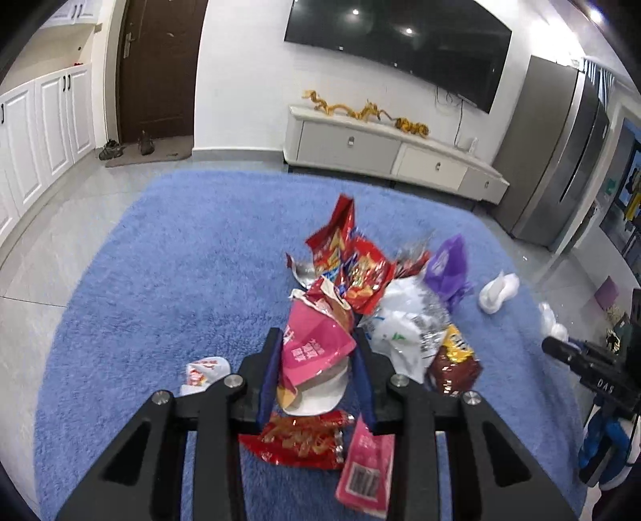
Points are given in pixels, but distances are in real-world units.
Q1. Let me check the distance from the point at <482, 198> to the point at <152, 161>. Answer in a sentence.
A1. The vector from the point at <482, 198> to the point at <152, 161> has a length of 258.0 cm.

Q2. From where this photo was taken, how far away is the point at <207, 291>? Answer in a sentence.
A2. Along the camera's viewing axis, the point at <207, 291> is 19.1 cm out.

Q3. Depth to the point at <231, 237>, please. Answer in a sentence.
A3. The point at <231, 237> appears at a camera distance of 24.1 cm.

